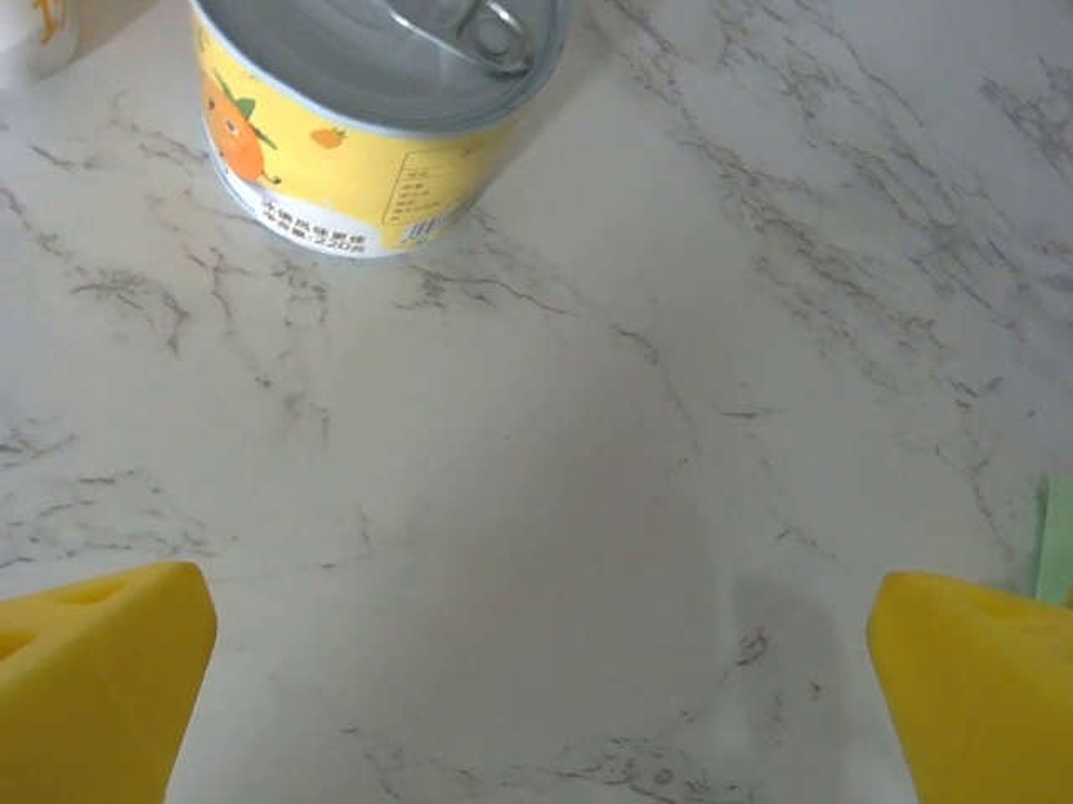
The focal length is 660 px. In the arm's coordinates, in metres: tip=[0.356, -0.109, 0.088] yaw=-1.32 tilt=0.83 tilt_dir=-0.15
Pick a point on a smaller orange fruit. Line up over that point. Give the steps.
Smaller orange fruit: at (331, 136)
Where the gripper would land: (422, 579)
Error right in the picture ≈ -0.034 m
Error up in the picture ≈ 0.081 m
Picture right, in the arm's axes = (cos(yaw), sin(yaw)) = (cos(-1.32), sin(-1.32)) = (0.248, -0.969)
Picture up, in the arm's axes = (-sin(yaw), cos(yaw)) = (0.969, 0.248)
Move = error right × picture right + error up × picture up = -0.034 × (0.248, -0.969) + 0.081 × (0.969, 0.248) = (0.070, 0.053) m
Target = tip + move = (0.356, -0.109) + (0.070, 0.053) = (0.426, -0.056) m
Length of the move = √(0.070² + 0.053²) = 0.088 m
Lined up to begin with (within 0.02 m)? 0.088 ≥ 0.02, so no
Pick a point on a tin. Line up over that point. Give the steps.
Tin: at (361, 119)
Where the gripper would land: (422, 579)
Error right in the picture ≈ -0.030 m
Error up in the picture ≈ 0.081 m
Picture right, in the arm's axes = (cos(yaw), sin(yaw)) = (cos(-1.32), sin(-1.32)) = (0.248, -0.969)
Picture up, in the arm's axes = (-sin(yaw), cos(yaw)) = (0.969, 0.248)
Move = error right × picture right + error up × picture up = -0.030 × (0.248, -0.969) + 0.081 × (0.969, 0.248) = (0.071, 0.049) m
Target = tip + move = (0.356, -0.109) + (0.071, 0.049) = (0.427, -0.060) m
Length of the move = √(0.071² + 0.049²) = 0.086 m
Lined up to begin with (within 0.02 m)? 0.086 ≥ 0.02, so no
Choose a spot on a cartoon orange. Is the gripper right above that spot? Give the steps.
Cartoon orange: at (240, 144)
Where the gripper would land: (422, 579)
Error right in the picture ≈ -0.051 m
Error up in the picture ≈ 0.090 m
Picture right, in the arm's axes = (cos(yaw), sin(yaw)) = (cos(-1.32), sin(-1.32)) = (0.248, -0.969)
Picture up, in the arm's axes = (-sin(yaw), cos(yaw)) = (0.969, 0.248)
Move = error right × picture right + error up × picture up = -0.051 × (0.248, -0.969) + 0.090 × (0.969, 0.248) = (0.075, 0.072) m
Target = tip + move = (0.356, -0.109) + (0.075, 0.072) = (0.431, -0.037) m
Length of the move = √(0.075² + 0.072²) = 0.104 m
Lined up (within 0.02 m)? 0.104 ≥ 0.02, so no
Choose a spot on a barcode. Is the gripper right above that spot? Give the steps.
Barcode: at (440, 226)
Where the gripper would land: (422, 579)
Error right in the picture ≈ -0.003 m
Error up in the picture ≈ 0.090 m
Picture right, in the arm's axes = (cos(yaw), sin(yaw)) = (cos(-1.32), sin(-1.32)) = (0.248, -0.969)
Picture up, in the arm's axes = (-sin(yaw), cos(yaw)) = (0.969, 0.248)
Move = error right × picture right + error up × picture up = -0.003 × (0.248, -0.969) + 0.090 × (0.969, 0.248) = (0.086, 0.025) m
Target = tip + move = (0.356, -0.109) + (0.086, 0.025) = (0.442, -0.084) m
Length of the move = √(0.086² + 0.025²) = 0.090 m
Lined up (within 0.02 m)? 0.090 ≥ 0.02, so no
